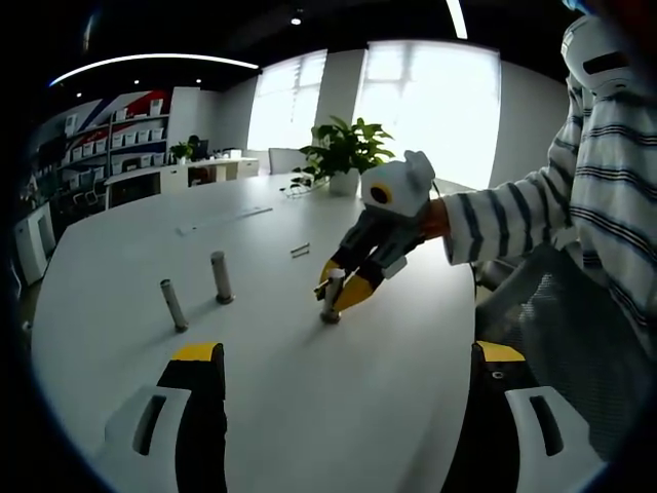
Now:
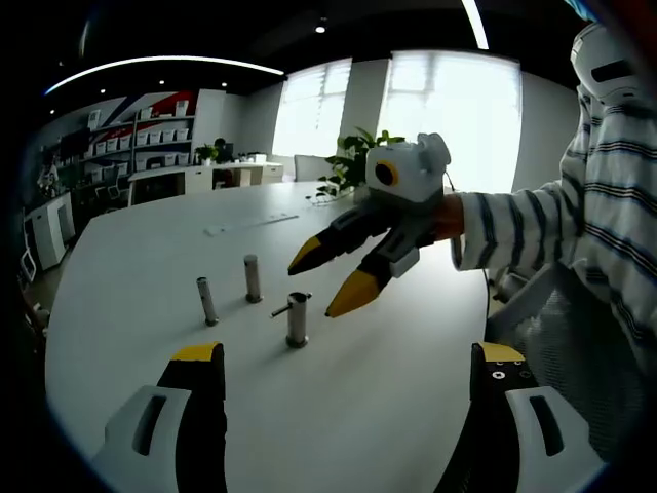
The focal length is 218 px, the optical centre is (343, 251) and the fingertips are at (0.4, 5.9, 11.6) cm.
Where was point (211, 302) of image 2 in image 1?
[179, 307]
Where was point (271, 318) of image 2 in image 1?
[247, 318]
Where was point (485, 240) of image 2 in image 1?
[471, 237]
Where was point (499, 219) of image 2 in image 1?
[482, 215]
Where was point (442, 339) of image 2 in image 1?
[433, 331]
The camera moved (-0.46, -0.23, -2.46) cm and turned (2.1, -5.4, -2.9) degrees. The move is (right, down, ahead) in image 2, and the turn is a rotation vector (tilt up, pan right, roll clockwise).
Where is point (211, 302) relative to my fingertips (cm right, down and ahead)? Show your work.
In image 1: (179, 307)
Lens distortion: too large to triangulate
Estimated depth ~ 21.8 cm
Right of the camera ~ -15.5 cm
Down from the camera ~ 6.1 cm
From the fingertips = (right, down, depth) - fingertips = (-15.5, 6.1, 21.8) - (0.4, 5.9, 11.6) = (-15.9, 0.2, 10.2) cm
Between the fingers? no
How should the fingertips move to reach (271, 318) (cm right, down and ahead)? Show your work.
In image 1: (247, 318)
Lens distortion: small
Corrected for the turn = (247, 318) rotated by (-2.1, 5.4, 2.9) degrees = (266, 320)
Disparity in x = 266 - 271 = -5 px, too small to triangulate
Estimated depth ~ 25.9 cm
Right of the camera ~ -9.2 cm
Down from the camera ~ 8.6 cm
From the fingertips = (right, down, depth) - fingertips = (-9.2, 8.6, 25.9) - (0.4, 5.9, 11.6) = (-9.6, 2.7, 14.3) cm
Between the fingers? no
